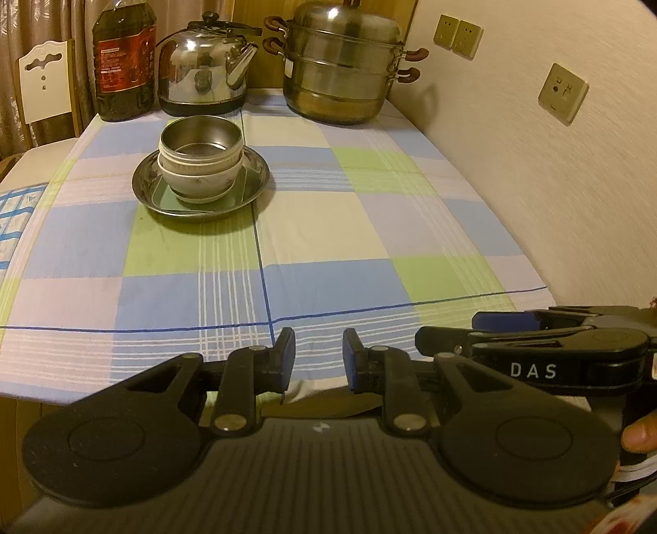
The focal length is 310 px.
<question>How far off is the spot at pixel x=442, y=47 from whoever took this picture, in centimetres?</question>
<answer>61.6 centimetres</answer>
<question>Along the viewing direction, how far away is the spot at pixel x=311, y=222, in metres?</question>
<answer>0.438 metres</answer>
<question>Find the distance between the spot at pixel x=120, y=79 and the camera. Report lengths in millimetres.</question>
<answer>484 millimetres</answer>
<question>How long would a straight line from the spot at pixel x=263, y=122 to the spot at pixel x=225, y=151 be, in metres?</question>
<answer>0.320 metres</answer>
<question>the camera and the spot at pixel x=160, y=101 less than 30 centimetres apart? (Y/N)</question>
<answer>N</answer>
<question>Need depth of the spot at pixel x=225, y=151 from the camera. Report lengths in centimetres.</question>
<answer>36.1 centimetres</answer>
